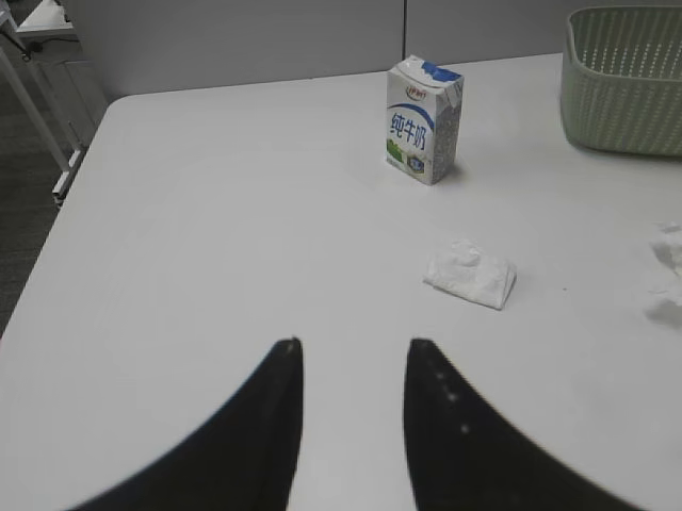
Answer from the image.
1. Work out how much the end effector should move sideways and vertically to point at the upright white-and-blue milk carton located at (423, 119). (in centimeters) Number only. Count right and up as positive.
(6.8, 0.4)
2. How far must the end effector move forward until its tips are level with the upright white-and-blue milk carton located at (423, 119)? (in centimeters) Number only.
36.9
